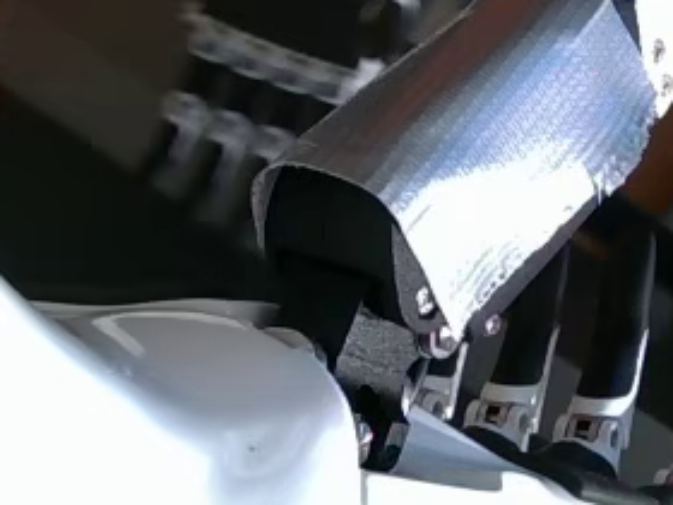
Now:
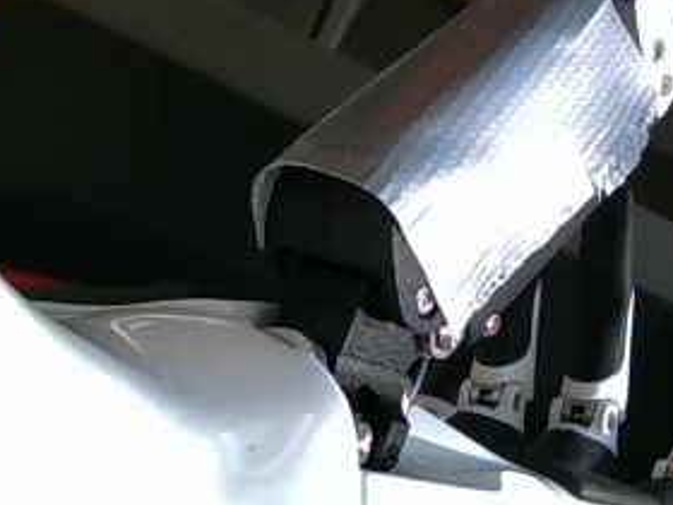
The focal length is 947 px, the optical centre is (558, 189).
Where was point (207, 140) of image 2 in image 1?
[178, 270]
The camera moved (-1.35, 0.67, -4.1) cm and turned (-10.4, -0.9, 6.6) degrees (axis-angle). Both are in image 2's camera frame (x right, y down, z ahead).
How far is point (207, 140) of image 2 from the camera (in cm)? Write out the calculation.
Match in image 1: (178, 270)
Lens distortion: small
Without the rotation = (178, 270) rotated by (10.4, 0.9, -6.6) degrees = (198, 140)
Disparity in x = 198 - 207 = -9 px, too small to triangulate
Estimated depth ~ 288.8 cm
